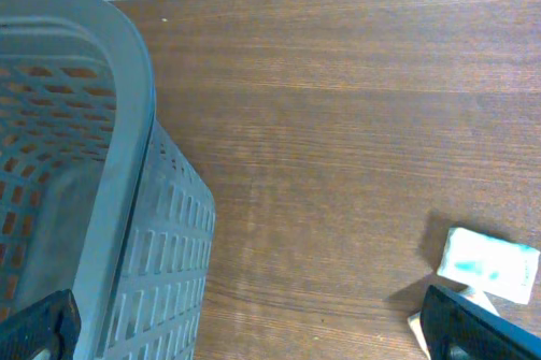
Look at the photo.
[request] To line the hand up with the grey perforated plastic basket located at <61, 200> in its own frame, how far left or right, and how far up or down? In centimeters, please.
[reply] left by 25.0cm and down by 14.7cm
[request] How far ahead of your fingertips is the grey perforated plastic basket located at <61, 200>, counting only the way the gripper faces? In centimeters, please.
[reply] 32.5cm
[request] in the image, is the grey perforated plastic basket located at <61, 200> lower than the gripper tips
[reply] no
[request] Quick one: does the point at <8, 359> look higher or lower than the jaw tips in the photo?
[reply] lower
